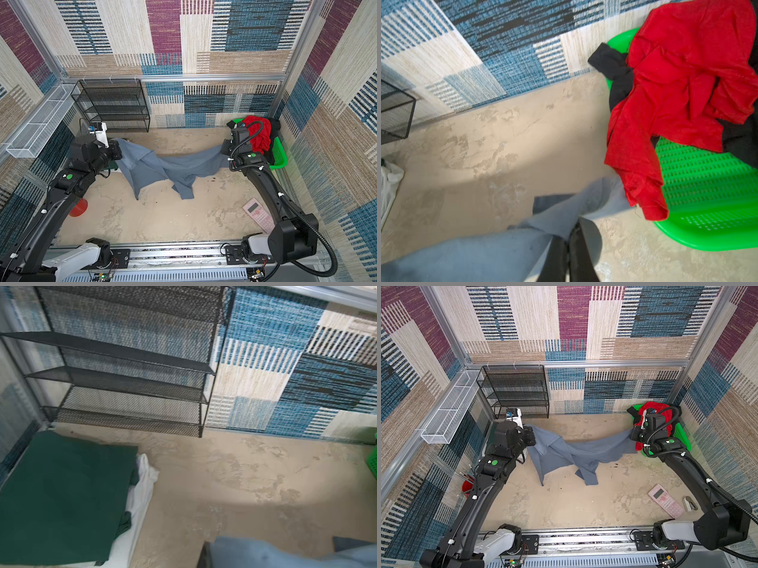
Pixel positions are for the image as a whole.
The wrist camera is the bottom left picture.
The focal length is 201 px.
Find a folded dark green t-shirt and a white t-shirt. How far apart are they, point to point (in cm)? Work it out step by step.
Folded dark green t-shirt: pixel (56, 498), depth ≈ 36.3 cm
White t-shirt: pixel (137, 510), depth ≈ 40.4 cm
Difference across the image ≈ 13.5 cm
Depth difference = 40.4 − 36.3 = 4.1 cm
Total distance = √(difference across the image² + depth difference²) = √(13.5² + 4.1²) = 14.1 cm
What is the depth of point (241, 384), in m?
0.551
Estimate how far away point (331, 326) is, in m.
0.452
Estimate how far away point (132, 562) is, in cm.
36.3
